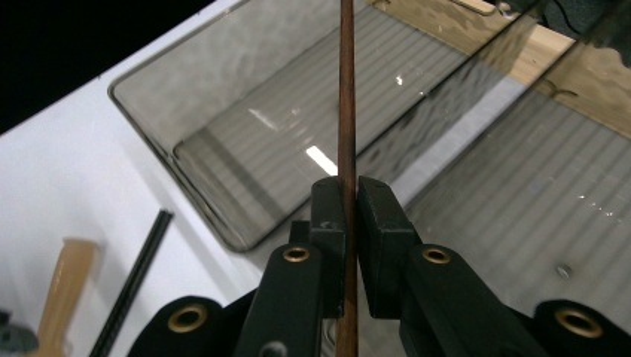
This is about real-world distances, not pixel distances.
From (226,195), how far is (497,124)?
0.21 m

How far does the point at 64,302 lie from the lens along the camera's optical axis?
0.700 ft

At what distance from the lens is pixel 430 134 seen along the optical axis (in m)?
0.22

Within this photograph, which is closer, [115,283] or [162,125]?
[115,283]

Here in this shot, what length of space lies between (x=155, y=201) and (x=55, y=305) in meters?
0.09

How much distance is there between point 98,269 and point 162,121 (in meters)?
0.12

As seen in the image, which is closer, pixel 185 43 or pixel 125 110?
pixel 125 110

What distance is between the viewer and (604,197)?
204 millimetres

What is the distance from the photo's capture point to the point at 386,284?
7.5 centimetres

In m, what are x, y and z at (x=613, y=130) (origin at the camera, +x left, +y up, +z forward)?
(-0.211, 0.035, 0.226)

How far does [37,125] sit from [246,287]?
269mm

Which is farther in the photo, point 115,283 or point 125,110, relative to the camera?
point 115,283

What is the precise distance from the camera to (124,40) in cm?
38.3

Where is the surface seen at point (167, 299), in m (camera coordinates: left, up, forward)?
(0.098, -0.080, 0.213)

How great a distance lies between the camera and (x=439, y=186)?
0.22m

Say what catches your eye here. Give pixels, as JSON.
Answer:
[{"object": "thin brown chopstick", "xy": [346, 89]}]

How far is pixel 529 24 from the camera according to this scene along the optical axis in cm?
20.8

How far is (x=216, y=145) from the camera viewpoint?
266 mm
